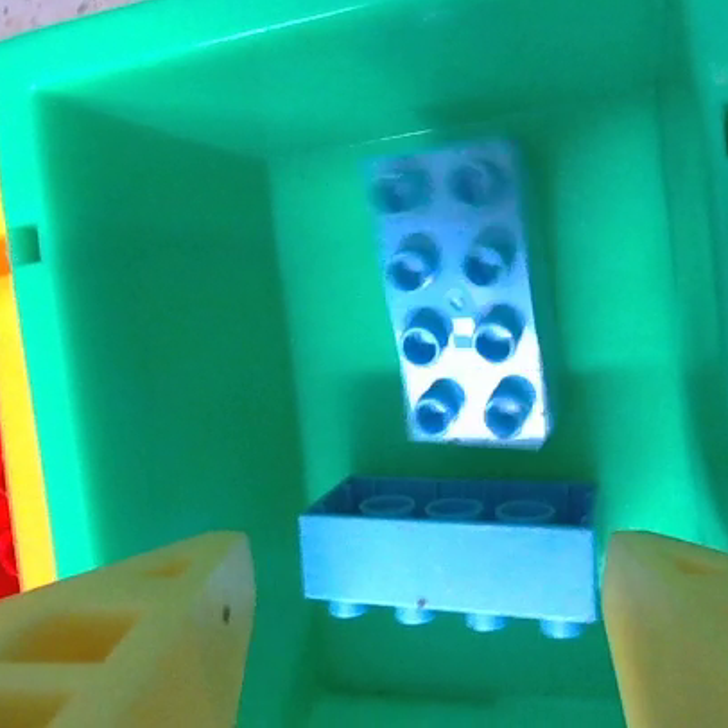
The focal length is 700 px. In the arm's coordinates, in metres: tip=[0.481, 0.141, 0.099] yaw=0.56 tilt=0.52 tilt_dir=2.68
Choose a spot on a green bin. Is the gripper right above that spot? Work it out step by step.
Green bin: pixel (147, 226)
Where the gripper would land: (508, 457)
Gap right in the picture: about -0.064 m
Gap up in the picture: about 0.050 m
Picture right, in the arm's axes = (cos(yaw), sin(yaw)) = (cos(0.56), sin(0.56)) = (0.847, 0.531)
Picture up, in the arm's axes = (-sin(yaw), cos(yaw)) = (-0.531, 0.847)
Move = gap right * picture right + gap up * picture up = -0.064 * (0.847, 0.531) + 0.050 * (-0.531, 0.847) = (-0.081, 0.008) m
Goal = tip + move = (0.481, 0.141) + (-0.081, 0.008) = (0.400, 0.149) m
Distance to move = sqrt((-0.081)^2 + 0.008^2) = 0.081 m
Lined up (within 0.02 m)? 0.081 >= 0.02, so no
